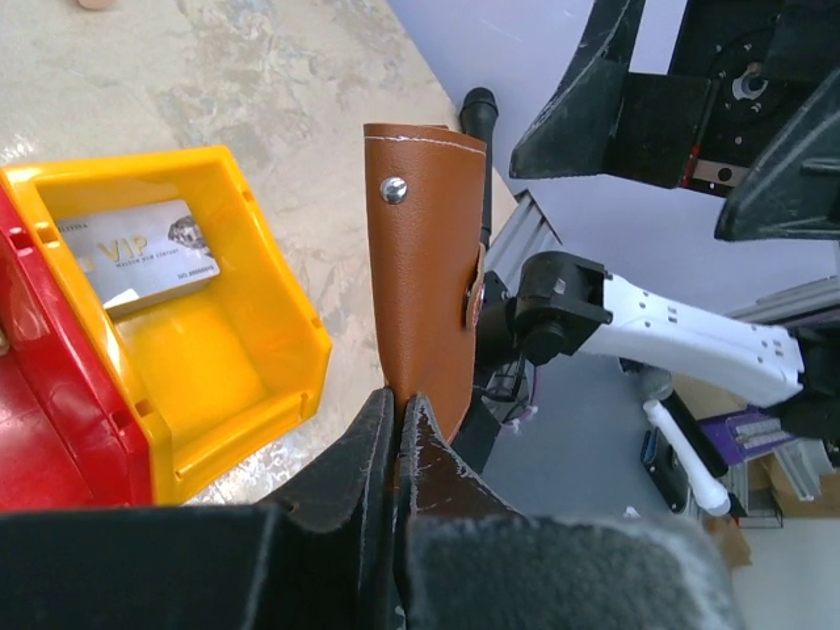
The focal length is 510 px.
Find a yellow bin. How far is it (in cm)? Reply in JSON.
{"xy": [217, 368], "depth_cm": 34.3}
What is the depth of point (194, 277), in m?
0.320
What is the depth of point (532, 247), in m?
0.701
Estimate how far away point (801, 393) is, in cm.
45.0
